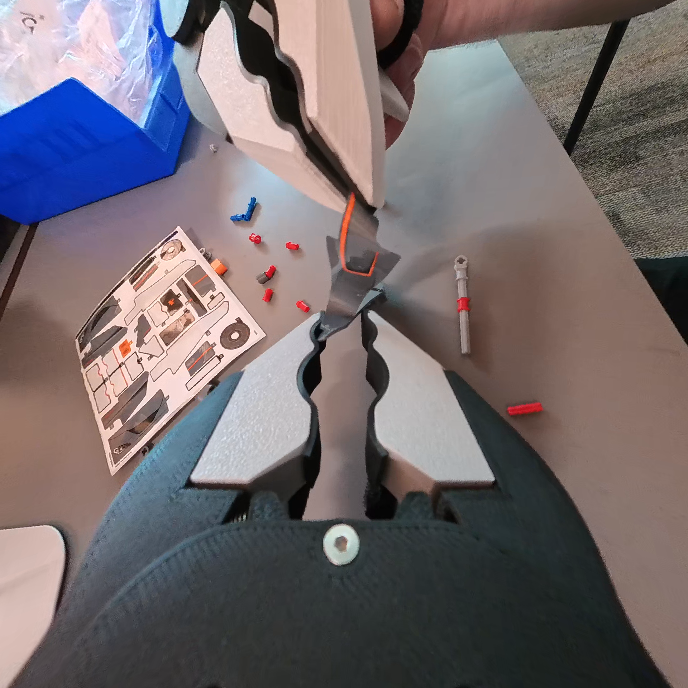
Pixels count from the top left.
1. Where along the depth axis is the spot at [612, 194], counting from the camera in millimeters? No need to be exact. Digits only.
929
2. Where along the depth axis is the blue bin seen at [85, 149], counting from the camera in millimeters? No need to be exact. Digits only.
297
3. Where along the depth axis is the red bush seen at [462, 303], counting from the camera in millimeters? No need to be exact. Digits only.
171
4. Where along the depth axis is the sticker sheet seen at [163, 346], counting from the camera in millimeters? No need to be exact. Digits only.
235
5. Where along the depth axis is the spot at [203, 664], counting from the camera in millimeters? No need to be exact. Digits only.
38
6. Where along the depth axis is the spot at [601, 424], counting from the camera in millimeters? No need to be exact. Digits only.
138
7. Depth of the spot at [98, 240] minus depth of the spot at [534, 159] in millimeters? No need to be exact. Digits only.
138
8. Looking at this photo, is the spot at [57, 468] farther from the camera than the spot at [229, 99]? Yes or no?
Yes
